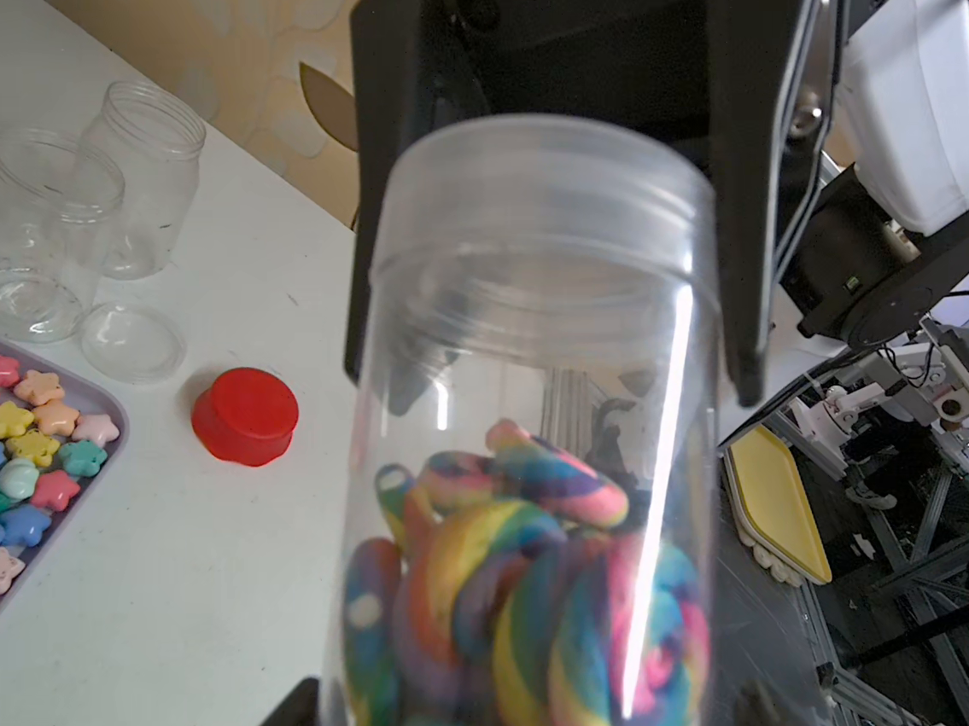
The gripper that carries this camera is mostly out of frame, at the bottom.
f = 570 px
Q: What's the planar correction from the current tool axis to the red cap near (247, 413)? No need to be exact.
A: Go 8 inches left and 5 inches down.
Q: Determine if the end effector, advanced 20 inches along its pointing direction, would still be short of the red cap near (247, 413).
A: Nope
